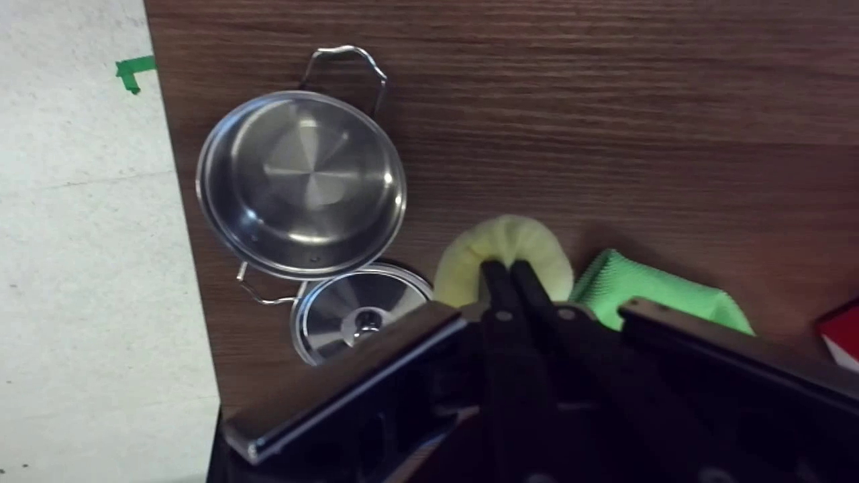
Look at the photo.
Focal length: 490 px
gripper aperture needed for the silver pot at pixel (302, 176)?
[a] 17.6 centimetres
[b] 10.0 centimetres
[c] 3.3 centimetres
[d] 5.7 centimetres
b
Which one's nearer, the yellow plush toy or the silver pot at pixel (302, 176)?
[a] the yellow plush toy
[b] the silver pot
a
